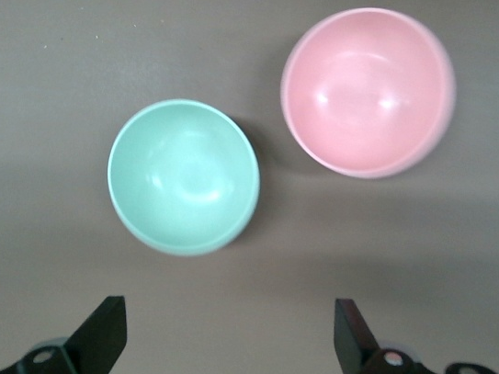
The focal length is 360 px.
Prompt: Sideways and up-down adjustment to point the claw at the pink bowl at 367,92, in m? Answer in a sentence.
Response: To point right at the pink bowl at 367,92, I need to shift 0.115 m to the right and 0.118 m up.

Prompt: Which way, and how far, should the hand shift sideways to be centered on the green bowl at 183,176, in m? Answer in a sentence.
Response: The lateral shift required before the jaws line up with the green bowl at 183,176 is 0.062 m to the left.

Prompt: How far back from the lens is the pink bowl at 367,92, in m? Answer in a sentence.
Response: The pink bowl at 367,92 appears at a camera distance of 0.331 m.

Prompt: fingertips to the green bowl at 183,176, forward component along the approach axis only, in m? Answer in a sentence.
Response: The approach-axis offset between the TCP and the green bowl at 183,176 is 0.202 m.

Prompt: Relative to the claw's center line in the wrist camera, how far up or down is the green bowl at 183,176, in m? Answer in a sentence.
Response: In the gripper frame, the vertical correction needed to align with the green bowl at 183,176 is 0.037 m up.

